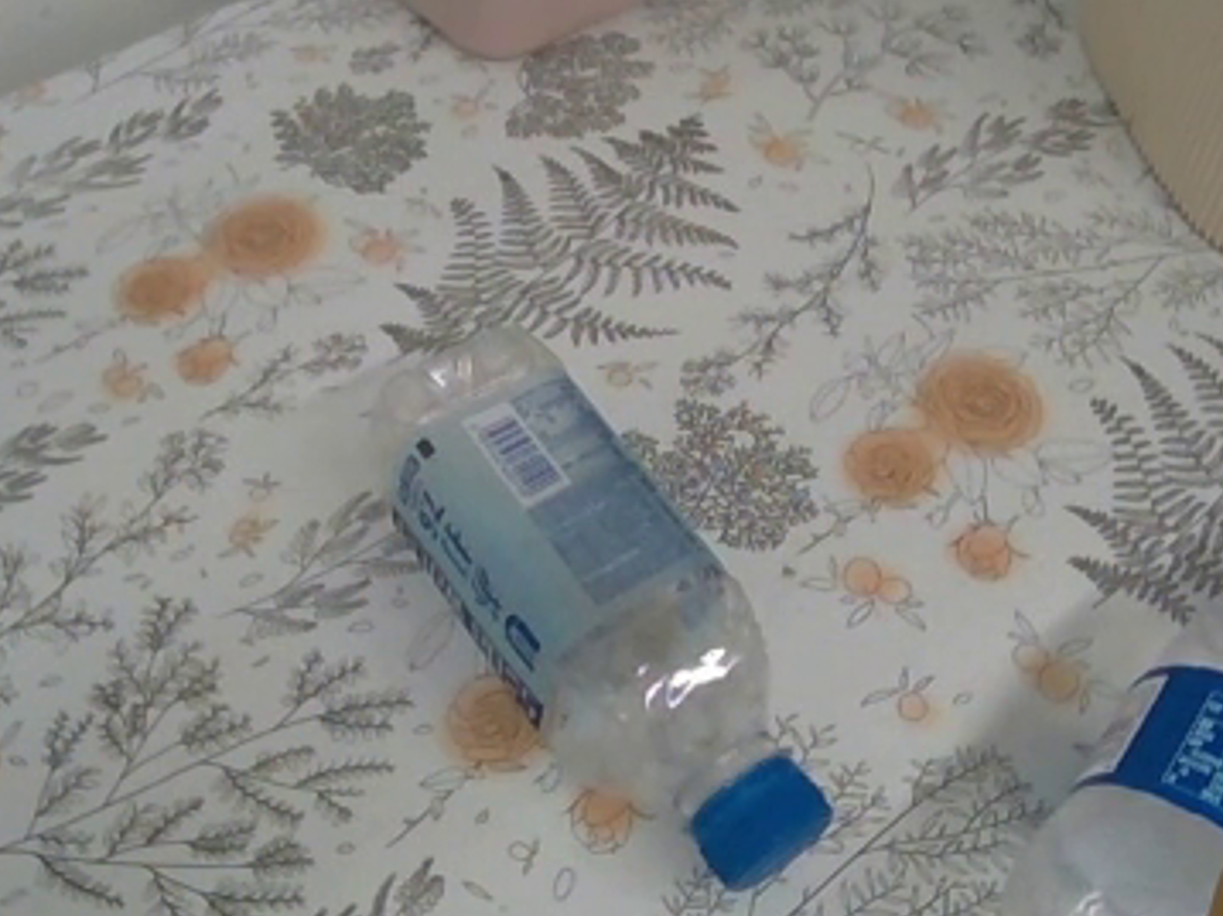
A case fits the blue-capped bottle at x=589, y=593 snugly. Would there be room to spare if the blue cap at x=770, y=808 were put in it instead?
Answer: Yes.
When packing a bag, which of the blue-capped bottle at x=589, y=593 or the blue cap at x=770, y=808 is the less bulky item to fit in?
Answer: The blue cap.
